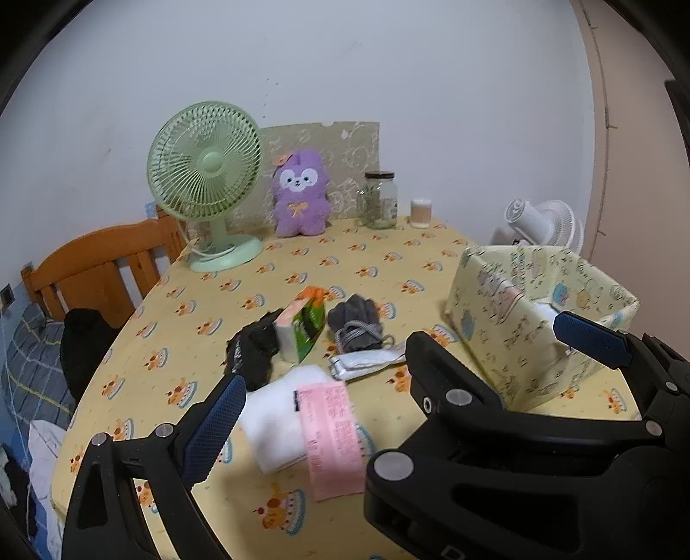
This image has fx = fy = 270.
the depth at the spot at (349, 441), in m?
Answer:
0.176 m
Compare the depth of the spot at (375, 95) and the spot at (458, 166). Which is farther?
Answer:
the spot at (458, 166)
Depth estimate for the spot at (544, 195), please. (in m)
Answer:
0.782 m
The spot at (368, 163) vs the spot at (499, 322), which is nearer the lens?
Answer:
the spot at (499, 322)
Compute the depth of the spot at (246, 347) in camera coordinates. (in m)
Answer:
0.228 m
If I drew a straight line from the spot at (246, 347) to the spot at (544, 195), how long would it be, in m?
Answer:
1.132 m
